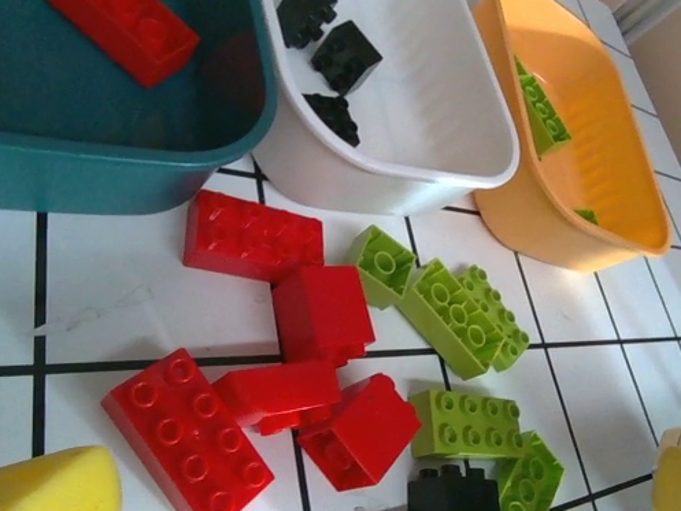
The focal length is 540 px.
Query: What sign is the orange tray at (x=600, y=173)'s horizontal offset from centre if leftward counts as positive, positive or negative?
Result: negative
Query: Was the camera aimed too far right to have the teal tray at (x=80, y=108) centred?
Result: yes
